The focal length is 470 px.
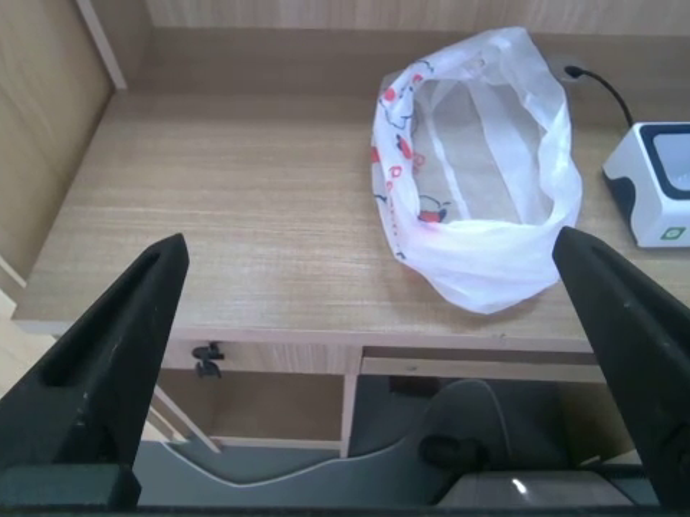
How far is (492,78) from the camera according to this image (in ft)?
1.926

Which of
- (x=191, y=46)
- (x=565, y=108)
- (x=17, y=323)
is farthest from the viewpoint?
(x=191, y=46)

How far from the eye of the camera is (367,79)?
622 millimetres

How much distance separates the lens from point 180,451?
39.56 inches

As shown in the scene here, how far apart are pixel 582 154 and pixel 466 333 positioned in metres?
0.282

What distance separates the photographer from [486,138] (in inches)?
21.99

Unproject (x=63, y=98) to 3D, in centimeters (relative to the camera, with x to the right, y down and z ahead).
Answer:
(-30.5, -17.4, 50.7)

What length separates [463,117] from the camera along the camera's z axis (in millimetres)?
578

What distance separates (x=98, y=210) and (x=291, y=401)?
0.604 metres

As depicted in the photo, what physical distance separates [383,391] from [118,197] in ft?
2.554

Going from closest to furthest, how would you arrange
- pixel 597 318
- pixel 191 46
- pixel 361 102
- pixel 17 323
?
pixel 597 318 < pixel 17 323 < pixel 361 102 < pixel 191 46

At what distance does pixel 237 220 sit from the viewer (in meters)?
0.481

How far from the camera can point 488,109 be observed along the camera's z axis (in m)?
0.580

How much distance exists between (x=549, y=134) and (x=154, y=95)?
18.28 inches

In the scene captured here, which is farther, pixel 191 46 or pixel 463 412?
pixel 463 412

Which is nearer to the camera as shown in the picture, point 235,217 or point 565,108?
point 235,217

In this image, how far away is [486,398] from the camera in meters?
1.094

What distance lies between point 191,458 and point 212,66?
0.791m

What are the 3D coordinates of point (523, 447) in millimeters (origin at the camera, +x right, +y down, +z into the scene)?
(380, 405, 1034)

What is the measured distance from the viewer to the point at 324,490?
0.975 metres

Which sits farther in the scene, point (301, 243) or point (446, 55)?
point (446, 55)

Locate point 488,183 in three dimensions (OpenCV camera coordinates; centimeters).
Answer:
(15.1, -8.0, 52.1)

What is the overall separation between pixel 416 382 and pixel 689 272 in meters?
0.723
